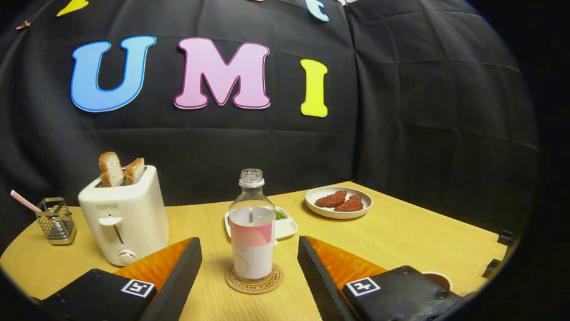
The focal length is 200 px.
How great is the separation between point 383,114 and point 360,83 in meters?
0.254

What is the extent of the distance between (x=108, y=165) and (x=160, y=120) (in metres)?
0.302

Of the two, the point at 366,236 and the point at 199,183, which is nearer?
the point at 366,236

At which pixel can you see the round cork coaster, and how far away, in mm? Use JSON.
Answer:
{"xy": [254, 279], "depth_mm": 235}

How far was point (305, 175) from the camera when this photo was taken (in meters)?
0.881

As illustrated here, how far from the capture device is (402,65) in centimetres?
83.5

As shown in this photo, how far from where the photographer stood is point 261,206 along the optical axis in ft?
0.699

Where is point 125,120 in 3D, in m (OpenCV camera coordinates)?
(-0.450, -0.133, 0.427)

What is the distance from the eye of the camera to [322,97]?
0.875m

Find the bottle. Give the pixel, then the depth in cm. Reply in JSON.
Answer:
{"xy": [252, 226], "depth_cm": 20.6}

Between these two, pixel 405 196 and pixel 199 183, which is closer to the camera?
pixel 199 183

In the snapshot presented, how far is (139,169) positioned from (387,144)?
1.095m

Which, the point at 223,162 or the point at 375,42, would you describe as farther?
the point at 375,42

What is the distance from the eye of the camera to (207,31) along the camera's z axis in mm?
521

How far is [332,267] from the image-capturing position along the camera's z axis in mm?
100

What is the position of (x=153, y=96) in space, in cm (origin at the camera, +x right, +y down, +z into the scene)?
(-37.9, -22.0, 46.6)

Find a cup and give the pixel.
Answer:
(436,279)

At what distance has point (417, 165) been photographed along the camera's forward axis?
34.58 inches

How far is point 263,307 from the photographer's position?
19.0 cm

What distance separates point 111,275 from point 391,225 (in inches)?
22.02
